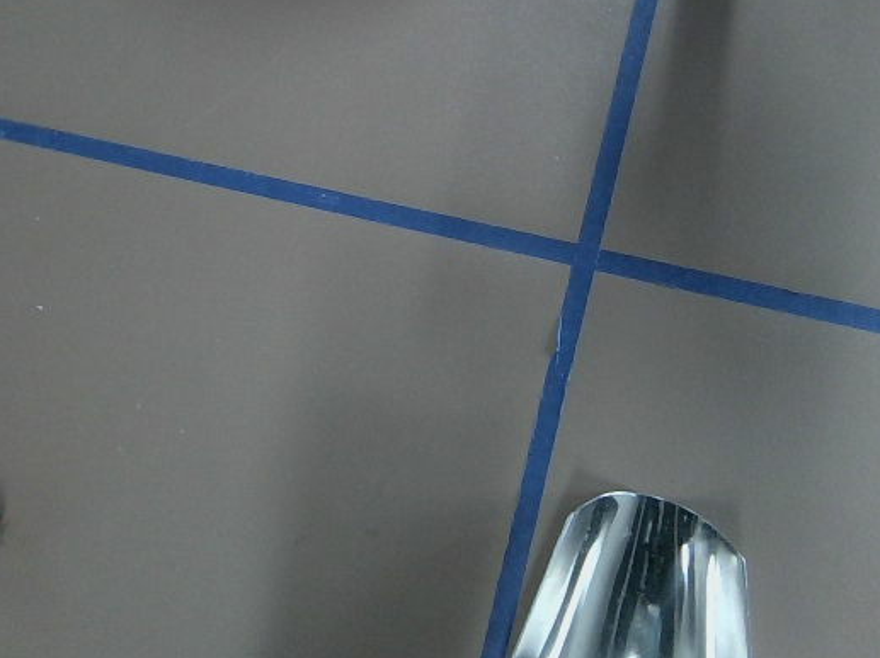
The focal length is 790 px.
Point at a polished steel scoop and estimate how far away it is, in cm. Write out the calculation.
Location: (640, 607)
Edges: (537, 596), (746, 596)
Apparent span = 746 - 537 = 209 px
Physical span: about 8.2 cm
Distance from the camera = focal length * physical span / apparent span = 790 * 8.2 / 209 = 31.0 cm
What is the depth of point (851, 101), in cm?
34.5
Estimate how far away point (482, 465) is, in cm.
33.7
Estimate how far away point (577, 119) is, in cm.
35.5
